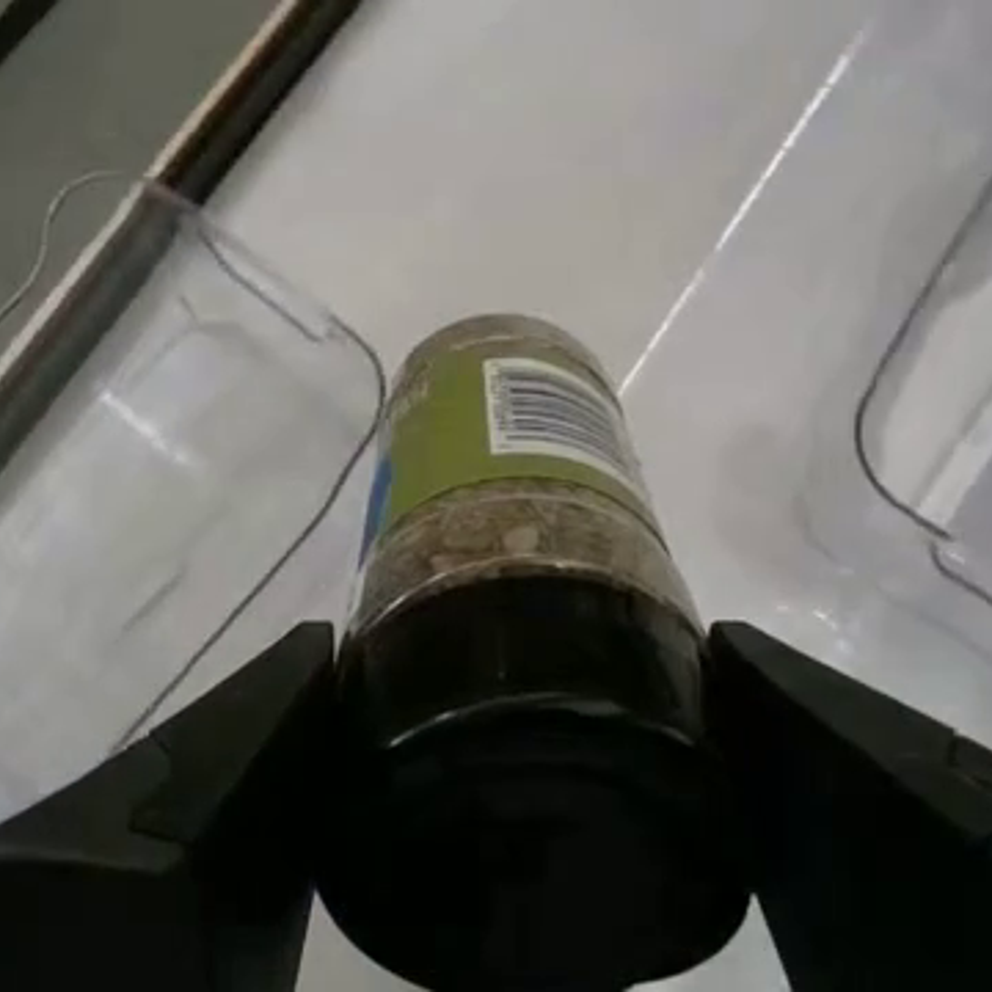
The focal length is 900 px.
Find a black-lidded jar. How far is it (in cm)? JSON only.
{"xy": [530, 852], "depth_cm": 8.3}
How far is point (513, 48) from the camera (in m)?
0.48
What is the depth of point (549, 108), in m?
0.47
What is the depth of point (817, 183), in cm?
44.5
